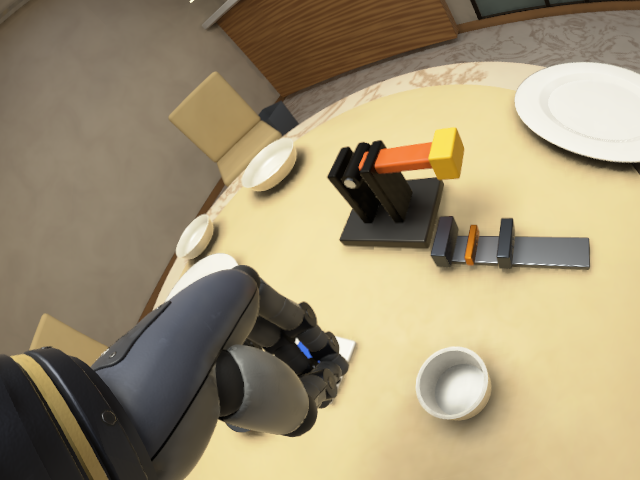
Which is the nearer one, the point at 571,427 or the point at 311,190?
the point at 571,427

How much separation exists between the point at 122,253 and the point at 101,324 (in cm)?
67.3

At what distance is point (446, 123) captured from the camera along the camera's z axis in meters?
0.540

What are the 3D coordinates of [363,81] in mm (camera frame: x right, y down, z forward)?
(418, -1522, 2766)

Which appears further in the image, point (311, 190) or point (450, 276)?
point (311, 190)

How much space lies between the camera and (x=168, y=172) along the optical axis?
108.61 inches

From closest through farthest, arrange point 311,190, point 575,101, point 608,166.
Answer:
point 608,166
point 575,101
point 311,190

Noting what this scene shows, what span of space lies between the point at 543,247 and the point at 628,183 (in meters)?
0.168

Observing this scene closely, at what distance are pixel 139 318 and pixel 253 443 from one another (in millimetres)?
2706

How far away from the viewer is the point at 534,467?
19.5 centimetres

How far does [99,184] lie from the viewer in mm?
2261

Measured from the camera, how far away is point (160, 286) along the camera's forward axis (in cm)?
270.5

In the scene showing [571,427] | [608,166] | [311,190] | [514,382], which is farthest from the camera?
[311,190]

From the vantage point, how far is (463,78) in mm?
614

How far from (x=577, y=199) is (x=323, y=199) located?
17.81 inches

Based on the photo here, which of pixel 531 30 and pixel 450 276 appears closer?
pixel 450 276

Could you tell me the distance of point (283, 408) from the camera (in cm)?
9.7

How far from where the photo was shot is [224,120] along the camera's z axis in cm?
199.9

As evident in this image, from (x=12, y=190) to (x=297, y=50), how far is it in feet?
10.042

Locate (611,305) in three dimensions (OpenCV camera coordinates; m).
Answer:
(0.306, 0.069, 0.228)

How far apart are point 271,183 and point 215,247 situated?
0.224 m

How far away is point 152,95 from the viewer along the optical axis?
2.555 meters

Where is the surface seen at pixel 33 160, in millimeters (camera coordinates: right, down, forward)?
(-2344, -650, 1785)
